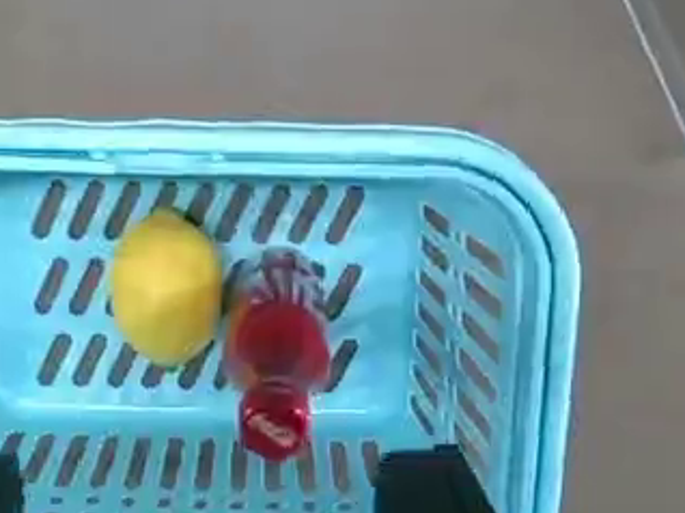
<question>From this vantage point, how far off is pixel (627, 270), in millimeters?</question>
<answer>521 millimeters</answer>
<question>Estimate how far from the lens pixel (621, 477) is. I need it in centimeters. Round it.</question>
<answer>56 centimeters</answer>
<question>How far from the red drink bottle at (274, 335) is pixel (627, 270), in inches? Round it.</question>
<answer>10 inches</answer>
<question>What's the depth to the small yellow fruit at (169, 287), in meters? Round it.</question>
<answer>0.44 meters</answer>
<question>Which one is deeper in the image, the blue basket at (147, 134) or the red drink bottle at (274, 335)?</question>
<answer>the red drink bottle</answer>
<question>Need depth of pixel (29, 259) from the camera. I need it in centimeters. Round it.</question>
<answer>49 centimeters</answer>
